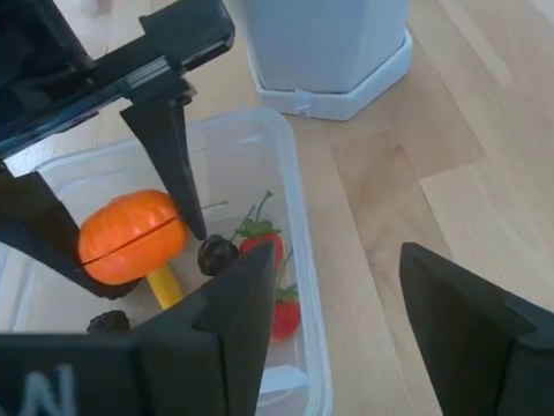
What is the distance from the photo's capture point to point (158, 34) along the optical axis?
15.9 centimetres

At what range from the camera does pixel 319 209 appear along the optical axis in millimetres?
245

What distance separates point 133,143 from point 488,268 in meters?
0.207

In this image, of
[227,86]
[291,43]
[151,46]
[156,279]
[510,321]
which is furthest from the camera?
[227,86]

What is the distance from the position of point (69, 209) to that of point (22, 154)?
0.520 feet

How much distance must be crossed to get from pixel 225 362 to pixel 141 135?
0.134m

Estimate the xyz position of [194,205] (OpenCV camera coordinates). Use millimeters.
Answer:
(-39, -1, 186)

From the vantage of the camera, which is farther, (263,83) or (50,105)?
(263,83)

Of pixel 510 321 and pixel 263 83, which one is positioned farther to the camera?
pixel 263 83

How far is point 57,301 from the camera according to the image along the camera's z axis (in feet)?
0.870

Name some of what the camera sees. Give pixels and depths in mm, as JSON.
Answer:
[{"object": "box", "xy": [292, 231], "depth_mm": 159}]

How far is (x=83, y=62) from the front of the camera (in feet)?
0.534

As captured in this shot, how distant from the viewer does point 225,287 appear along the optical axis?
78 millimetres

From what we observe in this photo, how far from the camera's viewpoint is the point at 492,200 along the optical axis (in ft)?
0.712

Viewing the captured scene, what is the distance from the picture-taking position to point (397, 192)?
236mm

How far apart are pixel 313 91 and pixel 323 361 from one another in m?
0.185

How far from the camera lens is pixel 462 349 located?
72 millimetres

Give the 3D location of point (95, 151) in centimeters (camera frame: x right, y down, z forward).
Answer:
(-10.2, -3.1, 21.9)
